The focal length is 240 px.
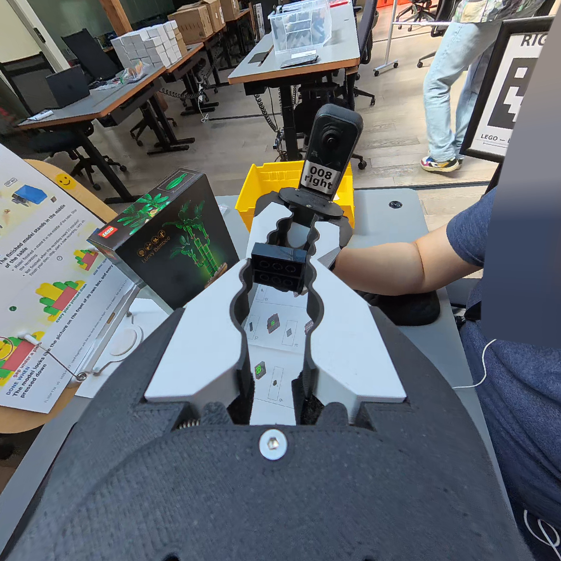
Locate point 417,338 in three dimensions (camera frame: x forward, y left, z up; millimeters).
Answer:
(439, -256, -108)

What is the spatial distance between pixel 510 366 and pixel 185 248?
51.8 centimetres

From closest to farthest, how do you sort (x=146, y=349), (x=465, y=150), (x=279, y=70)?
(x=146, y=349), (x=465, y=150), (x=279, y=70)

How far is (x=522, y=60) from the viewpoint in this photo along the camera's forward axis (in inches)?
22.17

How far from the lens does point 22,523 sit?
14.26 inches

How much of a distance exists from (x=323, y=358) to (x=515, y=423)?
0.432 m

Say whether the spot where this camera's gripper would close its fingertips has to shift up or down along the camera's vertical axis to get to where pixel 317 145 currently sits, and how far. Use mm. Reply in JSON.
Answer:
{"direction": "up", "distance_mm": 120}

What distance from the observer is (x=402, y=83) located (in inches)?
121.57

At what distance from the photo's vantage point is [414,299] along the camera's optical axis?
0.464 metres

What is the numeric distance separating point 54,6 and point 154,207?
6159mm

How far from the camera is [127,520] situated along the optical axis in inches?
1.60

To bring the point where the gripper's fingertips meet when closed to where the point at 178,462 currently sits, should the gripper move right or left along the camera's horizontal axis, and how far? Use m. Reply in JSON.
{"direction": "left", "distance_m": 0.020}

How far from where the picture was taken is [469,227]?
0.368 m

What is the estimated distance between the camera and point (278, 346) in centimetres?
46.6

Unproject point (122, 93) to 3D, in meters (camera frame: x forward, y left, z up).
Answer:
(1.894, 1.273, 1.501)

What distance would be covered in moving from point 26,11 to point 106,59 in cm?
170.5

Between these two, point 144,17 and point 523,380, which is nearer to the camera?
point 523,380

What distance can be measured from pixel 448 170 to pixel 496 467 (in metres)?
2.114

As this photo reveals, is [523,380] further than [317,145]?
Yes

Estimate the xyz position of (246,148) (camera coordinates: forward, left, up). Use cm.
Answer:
(269.3, 38.6, 151.2)

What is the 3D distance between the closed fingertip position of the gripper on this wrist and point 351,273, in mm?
284

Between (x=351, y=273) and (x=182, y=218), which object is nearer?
(x=182, y=218)

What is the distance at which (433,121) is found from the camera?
1.681 meters

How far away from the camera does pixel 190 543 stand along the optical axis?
3.8cm

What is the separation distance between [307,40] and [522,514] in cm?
219.7

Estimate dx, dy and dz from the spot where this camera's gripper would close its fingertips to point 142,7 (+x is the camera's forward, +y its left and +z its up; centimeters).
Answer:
(459.2, 277.7, 548.5)

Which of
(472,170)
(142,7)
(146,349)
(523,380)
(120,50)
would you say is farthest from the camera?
(142,7)
